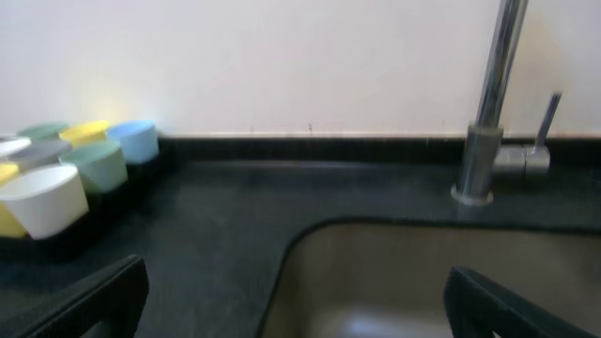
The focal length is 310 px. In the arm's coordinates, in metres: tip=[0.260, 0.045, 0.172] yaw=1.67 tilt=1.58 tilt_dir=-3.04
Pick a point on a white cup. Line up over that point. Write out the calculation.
White cup: at (42, 196)
Spot straight below the gripper: below the picture
Gap right in the picture ≈ -0.288 m
Gap up in the picture ≈ 0.196 m
Picture right, in the arm's axes = (cos(yaw), sin(yaw)) = (cos(1.67), sin(1.67)) = (-0.099, 0.995)
Picture up, in the arm's axes = (-sin(yaw), cos(yaw)) = (-0.995, -0.099)
Move = gap right × picture right + gap up × picture up = -0.288 × (-0.099, 0.995) + 0.196 × (-0.995, -0.099) = (-0.167, -0.306) m
New position = tip + move = (0.260, 0.045) + (-0.167, -0.306) = (0.093, -0.261) m
Length of the move = √((-0.167)² + (-0.306)²) = 0.349 m
Lined up before moving (within 0.02 m)? 0.349 ≥ 0.02, so no
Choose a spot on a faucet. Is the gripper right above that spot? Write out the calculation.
Faucet: at (489, 159)
Spot straight below the gripper: below the picture
Gap right in the picture ≈ 0.208 m
Gap up in the picture ≈ 0.256 m
Picture right, in the arm's axes = (cos(yaw), sin(yaw)) = (cos(1.67), sin(1.67)) = (-0.099, 0.995)
Picture up, in the arm's axes = (-sin(yaw), cos(yaw)) = (-0.995, -0.099)
Move = gap right × picture right + gap up × picture up = 0.208 × (-0.099, 0.995) + 0.256 × (-0.995, -0.099) = (-0.275, 0.182) m
New position = tip + move = (0.260, 0.045) + (-0.275, 0.182) = (-0.015, 0.227) m
Length of the move = √((-0.275)² + 0.182²) = 0.330 m
Lined up (within 0.02 m)? 0.330 ≥ 0.02, so no
